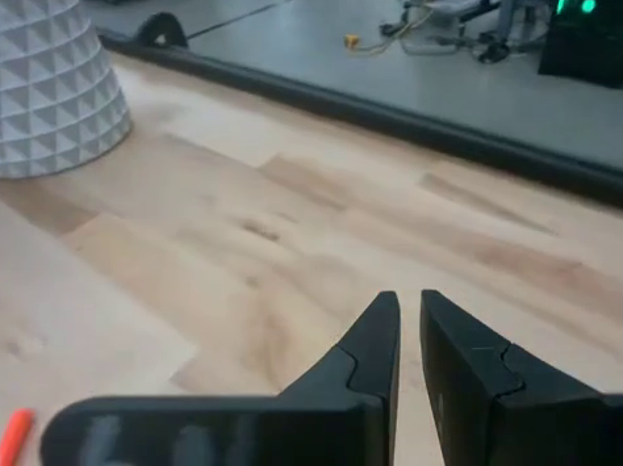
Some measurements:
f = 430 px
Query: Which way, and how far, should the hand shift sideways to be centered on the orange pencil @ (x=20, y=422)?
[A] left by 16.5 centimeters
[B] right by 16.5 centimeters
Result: A
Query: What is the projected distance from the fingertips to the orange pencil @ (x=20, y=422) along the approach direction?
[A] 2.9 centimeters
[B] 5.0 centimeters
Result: B
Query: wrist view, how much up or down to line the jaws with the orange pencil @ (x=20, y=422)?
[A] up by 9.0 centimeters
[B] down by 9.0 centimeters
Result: B
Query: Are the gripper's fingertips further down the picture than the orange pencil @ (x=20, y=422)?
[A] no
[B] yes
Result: A
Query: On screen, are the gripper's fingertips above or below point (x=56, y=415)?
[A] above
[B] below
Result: A
